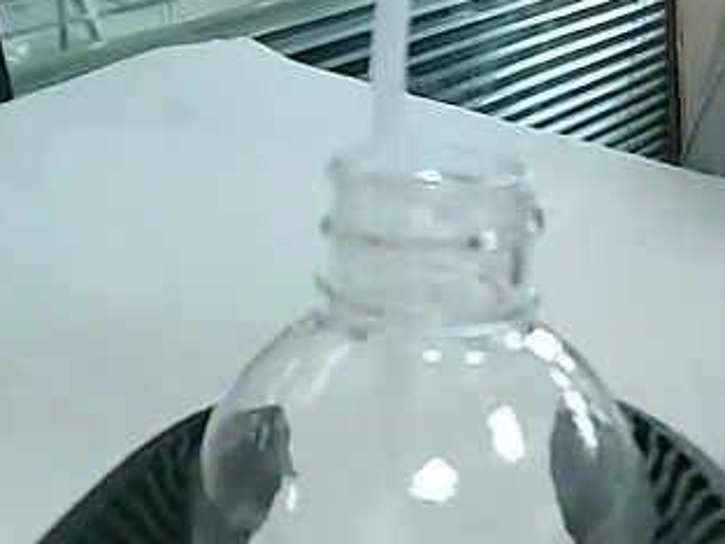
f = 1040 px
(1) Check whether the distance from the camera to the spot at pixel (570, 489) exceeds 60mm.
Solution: Yes
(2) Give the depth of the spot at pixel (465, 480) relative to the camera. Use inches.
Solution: 3.9in
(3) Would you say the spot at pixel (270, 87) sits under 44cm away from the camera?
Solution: No
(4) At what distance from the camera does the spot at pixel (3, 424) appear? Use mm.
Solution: 374mm
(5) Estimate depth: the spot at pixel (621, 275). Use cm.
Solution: 42.4cm
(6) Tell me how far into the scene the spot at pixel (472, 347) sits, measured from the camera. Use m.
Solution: 0.103m
